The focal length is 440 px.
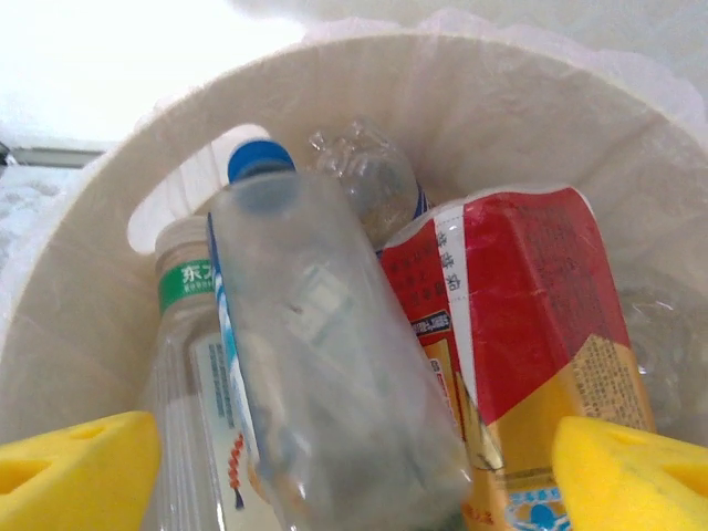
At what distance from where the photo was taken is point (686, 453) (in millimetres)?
72

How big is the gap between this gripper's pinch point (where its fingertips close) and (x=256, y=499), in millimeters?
58

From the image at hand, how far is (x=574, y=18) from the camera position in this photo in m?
0.338

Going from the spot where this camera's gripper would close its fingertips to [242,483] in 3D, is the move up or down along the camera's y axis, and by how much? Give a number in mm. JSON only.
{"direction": "down", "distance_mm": 30}

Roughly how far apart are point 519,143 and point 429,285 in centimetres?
12.7

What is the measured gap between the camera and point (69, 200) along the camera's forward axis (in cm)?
17.3

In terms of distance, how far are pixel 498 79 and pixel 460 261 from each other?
116mm

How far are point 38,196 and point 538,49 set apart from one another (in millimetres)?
651

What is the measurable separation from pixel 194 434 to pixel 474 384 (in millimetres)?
91

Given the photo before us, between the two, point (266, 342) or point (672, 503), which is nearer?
point (672, 503)

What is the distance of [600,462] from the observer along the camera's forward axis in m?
0.077

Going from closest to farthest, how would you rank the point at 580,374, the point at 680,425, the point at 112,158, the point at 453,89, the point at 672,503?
1. the point at 672,503
2. the point at 580,374
3. the point at 680,425
4. the point at 112,158
5. the point at 453,89

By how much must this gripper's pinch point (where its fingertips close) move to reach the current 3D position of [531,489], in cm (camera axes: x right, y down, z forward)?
(4.3, 1.8, 1.3)

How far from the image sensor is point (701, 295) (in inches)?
6.23

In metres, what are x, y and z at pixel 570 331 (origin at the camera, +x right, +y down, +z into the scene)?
(0.055, 0.016, 0.110)

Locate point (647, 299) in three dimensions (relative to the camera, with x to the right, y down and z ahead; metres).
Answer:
(0.128, 0.013, 0.188)

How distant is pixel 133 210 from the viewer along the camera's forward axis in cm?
19.6

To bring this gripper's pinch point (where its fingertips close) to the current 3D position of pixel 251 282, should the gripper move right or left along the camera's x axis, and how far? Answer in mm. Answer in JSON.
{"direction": "left", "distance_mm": 31}

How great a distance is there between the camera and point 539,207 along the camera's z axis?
11.8 cm

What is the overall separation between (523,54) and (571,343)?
12.8cm

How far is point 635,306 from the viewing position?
7.72 inches

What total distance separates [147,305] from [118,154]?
0.244 ft

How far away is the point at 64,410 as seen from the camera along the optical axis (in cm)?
16.9

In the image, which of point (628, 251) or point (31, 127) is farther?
point (31, 127)

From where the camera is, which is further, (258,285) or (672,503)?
(258,285)

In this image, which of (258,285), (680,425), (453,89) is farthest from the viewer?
(453,89)

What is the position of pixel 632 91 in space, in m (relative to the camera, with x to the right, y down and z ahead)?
(0.104, -0.066, 0.161)
